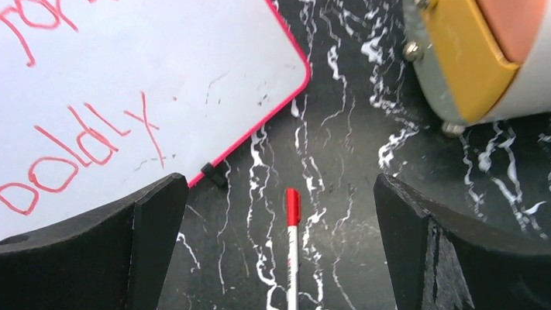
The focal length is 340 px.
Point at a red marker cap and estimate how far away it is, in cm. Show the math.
Location: (292, 196)
Endpoints: (292, 188), (294, 225)
Size in the image = sqrt((294 - 292)**2 + (225 - 188)**2) = 37 px
Real size ~ 4.0 cm
Depth = focal length * real size / size in the image = 340 * 4.0 / 37 = 36.8 cm
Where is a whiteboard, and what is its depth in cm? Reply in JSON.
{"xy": [128, 77], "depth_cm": 31.5}
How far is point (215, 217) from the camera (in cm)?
37.9
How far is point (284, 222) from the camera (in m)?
0.367
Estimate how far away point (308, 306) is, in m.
0.330
